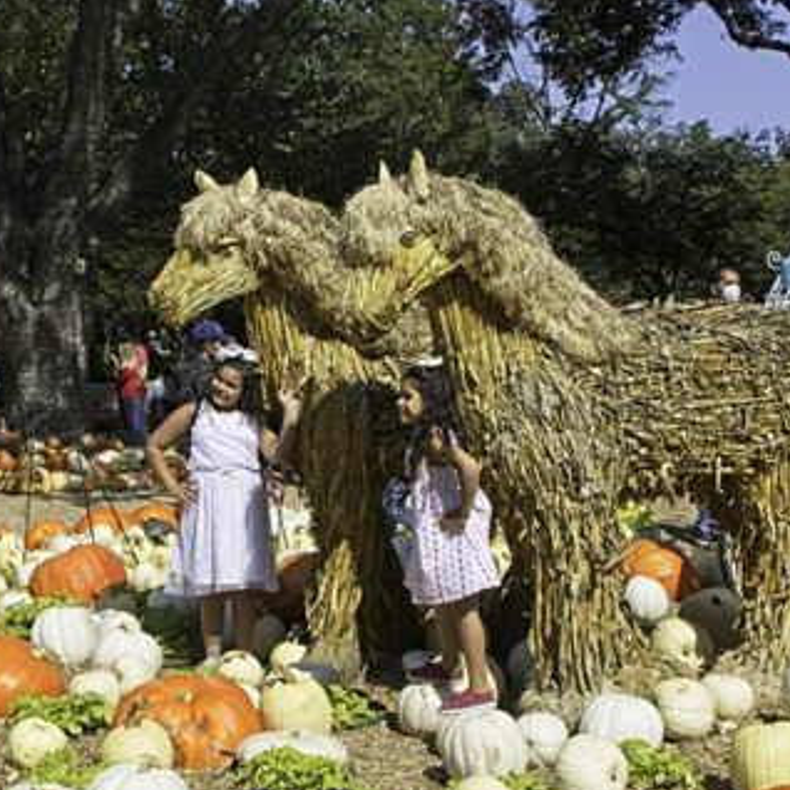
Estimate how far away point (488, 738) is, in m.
5.223
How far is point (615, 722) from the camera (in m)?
5.516
